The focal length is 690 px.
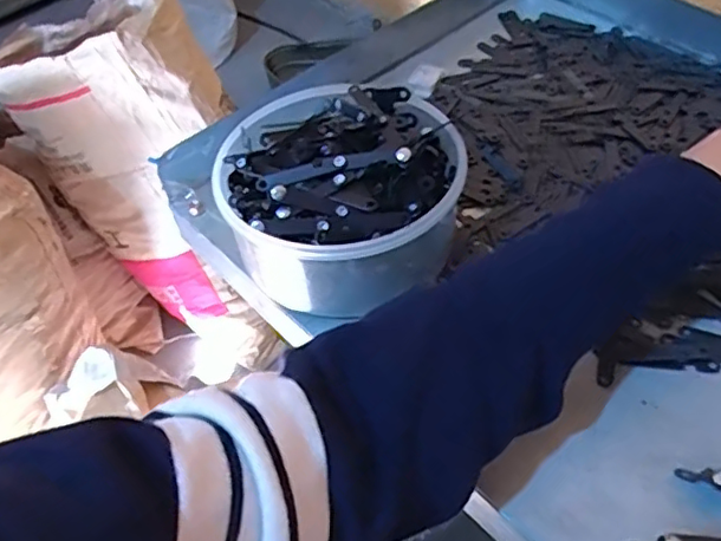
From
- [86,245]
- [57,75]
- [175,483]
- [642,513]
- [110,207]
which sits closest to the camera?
[175,483]

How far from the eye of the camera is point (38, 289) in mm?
1043

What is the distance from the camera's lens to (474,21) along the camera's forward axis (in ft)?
2.037

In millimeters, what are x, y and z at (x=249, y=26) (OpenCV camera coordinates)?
(-362, -800, 2254)

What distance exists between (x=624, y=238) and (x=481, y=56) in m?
0.324

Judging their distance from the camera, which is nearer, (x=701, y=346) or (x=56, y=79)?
(x=701, y=346)

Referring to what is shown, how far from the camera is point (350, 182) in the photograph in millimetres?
393

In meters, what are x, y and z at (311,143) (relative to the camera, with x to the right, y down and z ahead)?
(-0.030, -0.077, 0.416)

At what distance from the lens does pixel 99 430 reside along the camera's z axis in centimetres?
21.8

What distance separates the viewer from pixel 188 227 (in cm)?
49.2

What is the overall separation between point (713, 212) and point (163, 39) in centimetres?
100.5

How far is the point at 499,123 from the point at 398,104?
0.105m

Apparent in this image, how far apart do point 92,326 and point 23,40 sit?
0.585m

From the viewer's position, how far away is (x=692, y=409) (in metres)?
0.359

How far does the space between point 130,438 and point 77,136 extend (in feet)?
3.490

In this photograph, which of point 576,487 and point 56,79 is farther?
point 56,79

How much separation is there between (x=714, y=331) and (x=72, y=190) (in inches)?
44.40

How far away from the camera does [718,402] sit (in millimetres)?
360

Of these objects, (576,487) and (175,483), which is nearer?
(175,483)

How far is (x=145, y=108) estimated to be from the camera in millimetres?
1144

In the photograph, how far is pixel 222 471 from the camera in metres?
0.225

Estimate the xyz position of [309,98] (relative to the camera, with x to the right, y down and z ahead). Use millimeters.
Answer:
(-34, -114, 456)

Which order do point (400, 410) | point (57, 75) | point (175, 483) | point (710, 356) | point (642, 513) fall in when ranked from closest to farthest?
point (175, 483) → point (400, 410) → point (642, 513) → point (710, 356) → point (57, 75)
